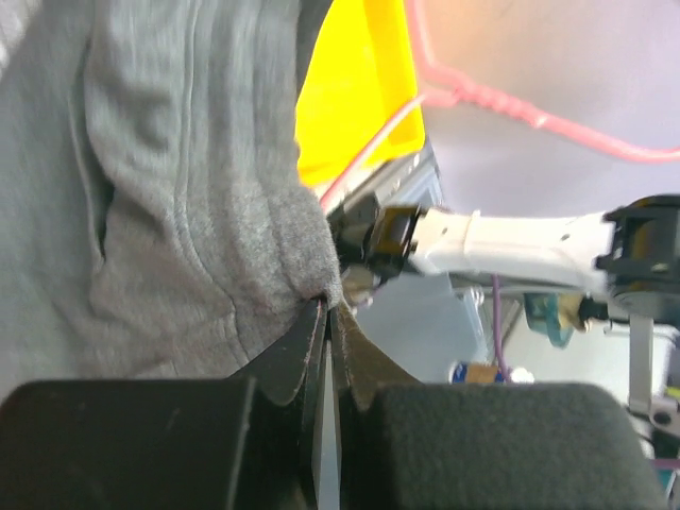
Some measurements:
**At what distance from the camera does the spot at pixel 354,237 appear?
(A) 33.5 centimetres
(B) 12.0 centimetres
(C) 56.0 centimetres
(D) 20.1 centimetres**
(C) 56.0 centimetres

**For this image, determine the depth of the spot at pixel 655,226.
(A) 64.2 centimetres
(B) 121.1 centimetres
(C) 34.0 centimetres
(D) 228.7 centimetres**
(C) 34.0 centimetres

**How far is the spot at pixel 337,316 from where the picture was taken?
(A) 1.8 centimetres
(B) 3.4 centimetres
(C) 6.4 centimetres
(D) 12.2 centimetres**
(D) 12.2 centimetres

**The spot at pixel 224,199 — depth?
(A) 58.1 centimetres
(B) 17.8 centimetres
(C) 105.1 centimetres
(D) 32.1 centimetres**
(B) 17.8 centimetres

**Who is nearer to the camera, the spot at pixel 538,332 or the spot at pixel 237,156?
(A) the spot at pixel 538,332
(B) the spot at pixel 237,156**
(B) the spot at pixel 237,156

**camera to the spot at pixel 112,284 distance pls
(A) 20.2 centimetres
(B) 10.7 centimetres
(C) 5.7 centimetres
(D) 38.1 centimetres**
(A) 20.2 centimetres

